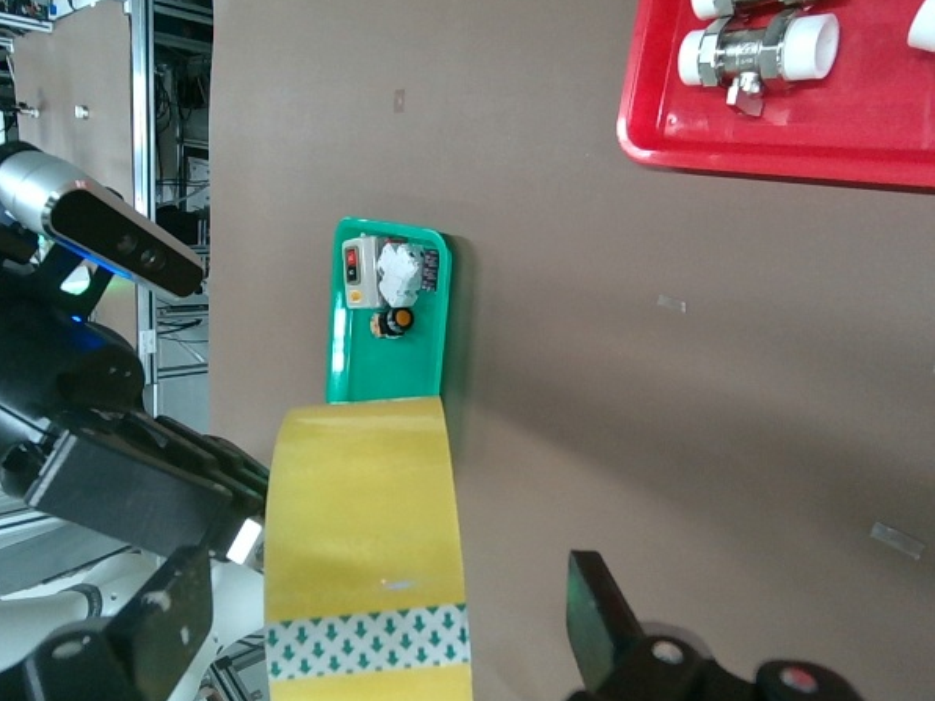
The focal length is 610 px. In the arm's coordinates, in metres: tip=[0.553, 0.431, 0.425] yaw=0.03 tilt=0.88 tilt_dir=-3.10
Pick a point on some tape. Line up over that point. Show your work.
Tape: pixel (367, 634)
Going straight down, the gripper lands at: (397, 563)
Offset right in the picture ~ 0.007 m, after correcting for the viewing angle (in raw pixels, the point is left of the landing spot)
Offset up in the picture ~ -0.012 m
Picture right, in the arm's axes = (cos(yaw), sin(yaw)) = (cos(0.03), sin(0.03)) = (1.000, 0.030)
Picture up, in the arm's axes = (-sin(yaw), cos(yaw)) = (-0.030, 1.000)
Move = offset right * picture right + offset up * picture up = 0.007 * (1.000, 0.030) + (-0.012) * (-0.030, 1.000) = (0.007, -0.012) m
New position = tip + move = (0.553, 0.431) + (0.007, -0.012) = (0.560, 0.419) m
Distance to move = sqrt(0.007**2 + (-0.012)**2) = 0.014 m
Lined up before moving (within 0.02 m)? 0.014 < 0.02, so yes
